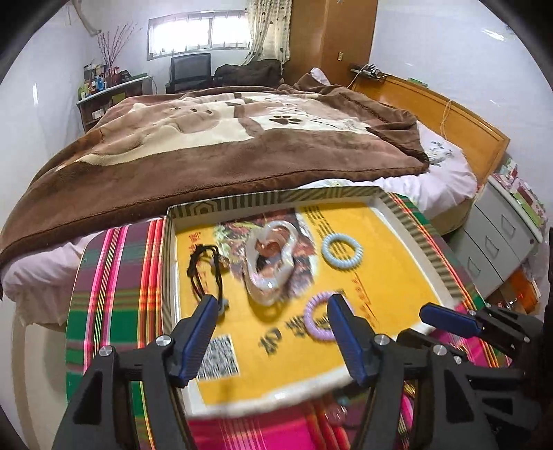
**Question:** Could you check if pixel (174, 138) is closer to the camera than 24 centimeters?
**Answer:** nope

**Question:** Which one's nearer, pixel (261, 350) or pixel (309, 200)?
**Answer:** pixel (261, 350)

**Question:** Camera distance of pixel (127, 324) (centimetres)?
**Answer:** 17.0

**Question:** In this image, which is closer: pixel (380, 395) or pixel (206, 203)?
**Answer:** pixel (380, 395)

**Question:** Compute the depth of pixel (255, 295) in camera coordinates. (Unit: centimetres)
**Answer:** 19.3

